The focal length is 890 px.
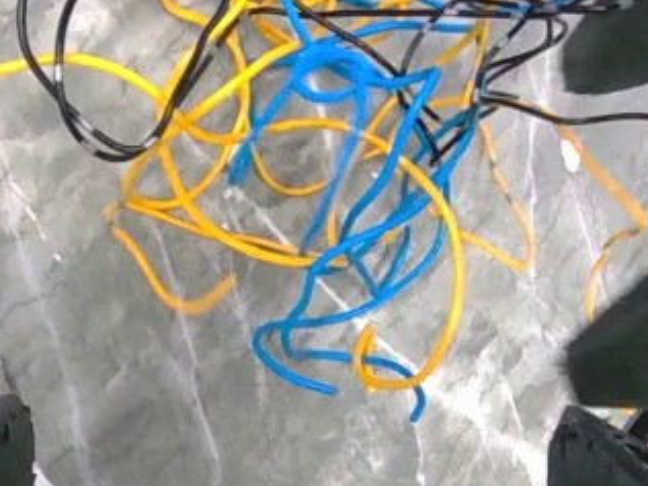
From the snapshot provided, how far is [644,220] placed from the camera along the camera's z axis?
0.28 m

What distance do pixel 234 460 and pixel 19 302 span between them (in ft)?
0.20

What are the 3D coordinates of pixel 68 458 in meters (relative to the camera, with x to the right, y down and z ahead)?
(-0.056, 0.047, 0.189)

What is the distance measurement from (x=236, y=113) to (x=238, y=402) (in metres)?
0.07

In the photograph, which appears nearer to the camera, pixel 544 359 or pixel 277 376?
pixel 277 376

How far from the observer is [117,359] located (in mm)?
197

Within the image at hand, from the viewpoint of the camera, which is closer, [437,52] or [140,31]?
[140,31]

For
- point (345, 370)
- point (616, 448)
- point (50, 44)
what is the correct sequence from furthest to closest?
point (345, 370), point (50, 44), point (616, 448)

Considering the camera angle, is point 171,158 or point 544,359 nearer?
point 171,158

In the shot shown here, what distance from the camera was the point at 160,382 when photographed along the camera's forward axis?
201 millimetres

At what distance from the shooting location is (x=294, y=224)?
0.731 ft

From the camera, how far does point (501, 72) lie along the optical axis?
0.836 ft

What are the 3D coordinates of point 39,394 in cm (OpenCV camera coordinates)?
(-6.1, 3.3, 18.9)

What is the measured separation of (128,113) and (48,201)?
2.8cm

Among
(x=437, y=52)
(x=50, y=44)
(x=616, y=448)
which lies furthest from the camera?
(x=437, y=52)

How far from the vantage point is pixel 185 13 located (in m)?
0.22

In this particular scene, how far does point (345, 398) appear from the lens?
0.727ft

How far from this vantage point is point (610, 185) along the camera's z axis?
27.3cm

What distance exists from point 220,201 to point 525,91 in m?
0.10

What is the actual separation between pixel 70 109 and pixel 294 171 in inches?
2.20

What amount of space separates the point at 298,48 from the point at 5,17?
0.07 meters

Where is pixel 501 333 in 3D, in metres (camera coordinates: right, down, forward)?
(0.049, 0.025, 0.246)

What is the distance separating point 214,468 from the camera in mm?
203
